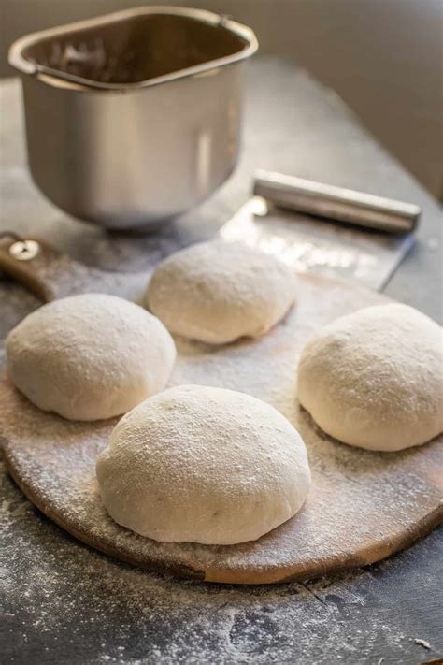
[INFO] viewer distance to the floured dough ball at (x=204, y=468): 66 cm.
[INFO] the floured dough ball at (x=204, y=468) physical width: 11 cm.
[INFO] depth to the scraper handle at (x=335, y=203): 91 cm.
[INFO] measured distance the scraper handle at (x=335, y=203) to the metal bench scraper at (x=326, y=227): 2 cm.
